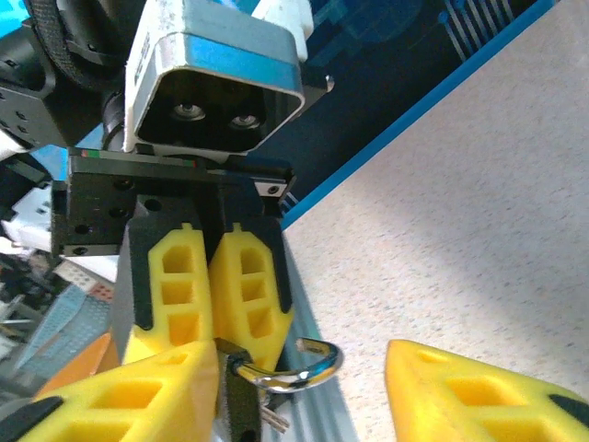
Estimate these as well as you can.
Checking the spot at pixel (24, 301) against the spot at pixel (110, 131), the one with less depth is the spot at pixel (110, 131).
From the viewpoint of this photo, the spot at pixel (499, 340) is 30.0 centimeters away.
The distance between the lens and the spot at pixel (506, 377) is 6.9 centimeters.
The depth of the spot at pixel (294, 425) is 37.4 centimeters.
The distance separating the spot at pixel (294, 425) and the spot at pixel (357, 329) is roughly 12.1 centimeters.
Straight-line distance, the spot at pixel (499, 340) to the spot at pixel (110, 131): 32.4 centimeters.
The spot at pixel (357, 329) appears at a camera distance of 41.0 centimeters.
